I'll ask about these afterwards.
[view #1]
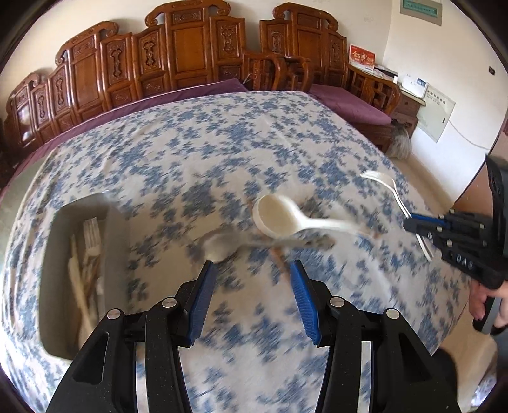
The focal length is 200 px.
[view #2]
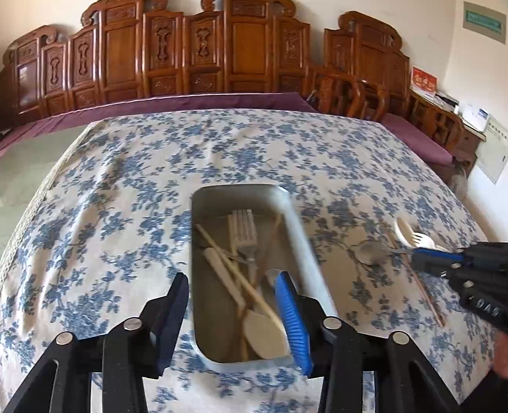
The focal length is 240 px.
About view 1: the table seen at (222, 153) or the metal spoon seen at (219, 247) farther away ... the table
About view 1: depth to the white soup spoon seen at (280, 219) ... 22.9 centimetres
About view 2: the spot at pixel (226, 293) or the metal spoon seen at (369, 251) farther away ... the metal spoon seen at (369, 251)
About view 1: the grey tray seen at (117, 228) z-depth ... 19.7 centimetres
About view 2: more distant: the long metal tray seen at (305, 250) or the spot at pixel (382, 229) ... the spot at pixel (382, 229)
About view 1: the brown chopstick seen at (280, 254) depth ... 22.3 centimetres
